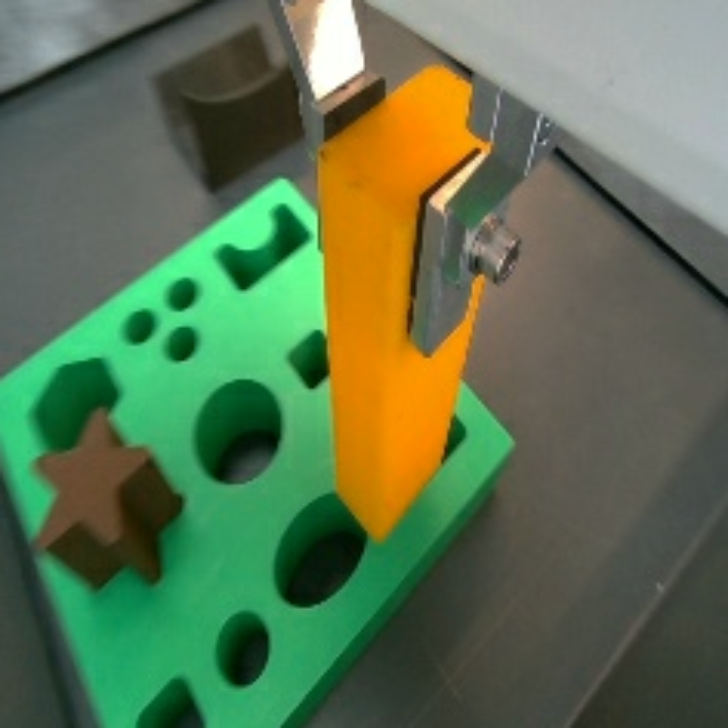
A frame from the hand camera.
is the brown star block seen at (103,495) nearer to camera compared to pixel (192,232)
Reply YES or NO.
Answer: YES
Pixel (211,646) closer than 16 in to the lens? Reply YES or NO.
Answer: YES
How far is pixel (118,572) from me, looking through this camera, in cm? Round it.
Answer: 25 cm
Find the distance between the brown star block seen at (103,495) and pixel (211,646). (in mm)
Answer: 76 mm
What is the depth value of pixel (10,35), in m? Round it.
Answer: 0.49 m
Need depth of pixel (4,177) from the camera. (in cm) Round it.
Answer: 45 cm
